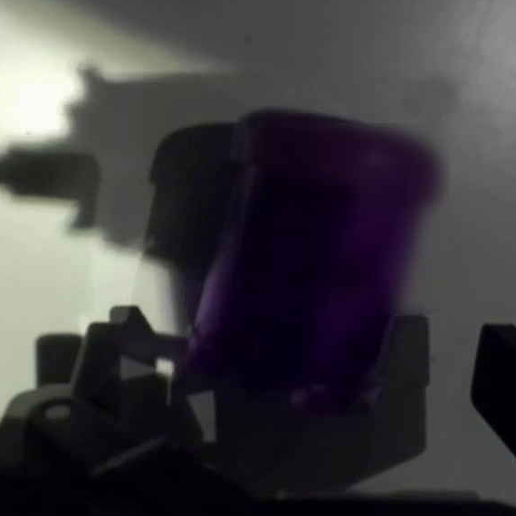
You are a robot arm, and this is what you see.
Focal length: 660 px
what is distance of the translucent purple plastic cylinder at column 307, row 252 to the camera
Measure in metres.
Close to 0.135 metres.

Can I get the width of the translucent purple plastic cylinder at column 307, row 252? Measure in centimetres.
It measures about 4.0 centimetres.

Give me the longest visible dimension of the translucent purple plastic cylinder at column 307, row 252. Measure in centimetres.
I'd guess 5.8 centimetres.

